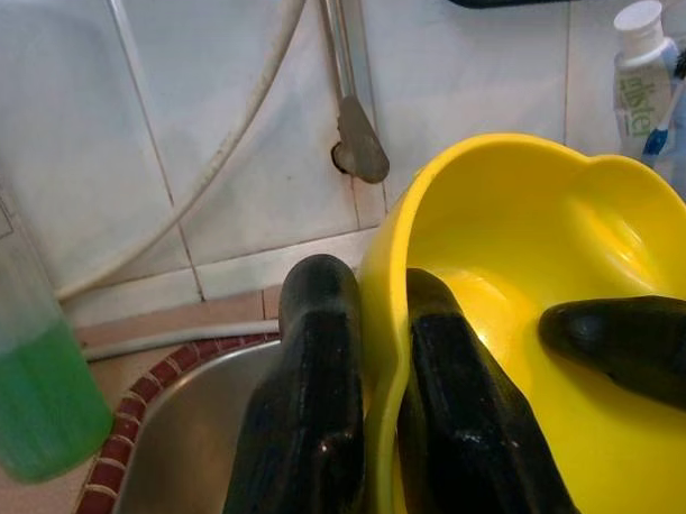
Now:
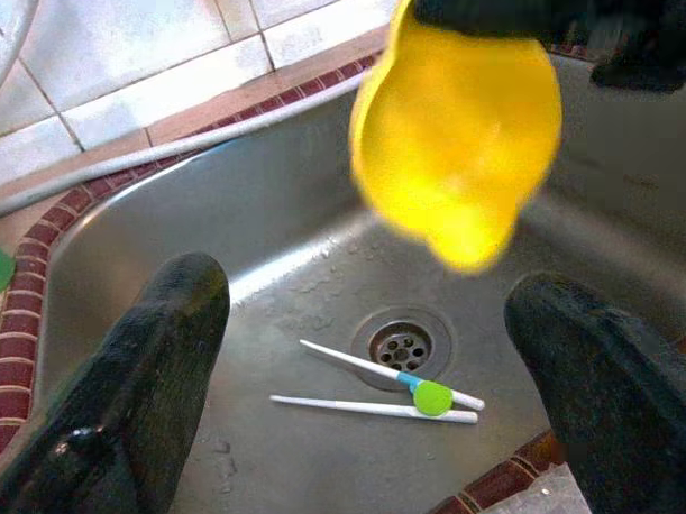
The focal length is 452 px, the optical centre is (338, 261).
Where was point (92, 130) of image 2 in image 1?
[216, 284]
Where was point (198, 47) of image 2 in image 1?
[328, 230]
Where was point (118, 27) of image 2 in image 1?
[264, 206]
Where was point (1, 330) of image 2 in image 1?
[77, 512]
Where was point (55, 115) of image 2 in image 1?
[190, 267]
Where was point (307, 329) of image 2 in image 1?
out of view
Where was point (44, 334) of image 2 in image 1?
out of view
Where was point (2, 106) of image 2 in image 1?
[151, 255]
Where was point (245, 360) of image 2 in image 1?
out of view
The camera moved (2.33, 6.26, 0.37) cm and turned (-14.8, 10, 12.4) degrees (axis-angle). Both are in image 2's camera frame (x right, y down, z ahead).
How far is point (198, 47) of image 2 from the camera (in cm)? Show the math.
In image 1: (328, 230)
Lens distortion: small
With the camera's turn undone = (328, 230) rotated by (14.8, -10, -12.4) degrees = (225, 119)
Shift in y = 119 - 47 = 72 px
Pixels from centre = 119 - 261 = -142 px
Depth = (focal length × move down - pixels from centre × move ahead) / shift = (452 × 6.26 - (-142) × 0.37) / 72 = (2829.52 - (-52.54)) / 72 = 2882.06 / 72 = 40.0 cm
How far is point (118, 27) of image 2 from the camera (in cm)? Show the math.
In image 1: (264, 206)
Lens distortion: small
With the camera's turn undone = (264, 206) rotated by (14.8, -10, -12.4) degrees = (147, 105)
Shift in y = 105 - 27 = 78 px
Pixels from centre = 105 - 261 = -156 px
Depth = (focal length × move down - pixels from centre × move ahead) / shift = (452 × 6.26 - (-156) × 0.37) / 78 = (2829.52 - (-57.72)) / 78 = 2887.24 / 78 = 37.0 cm
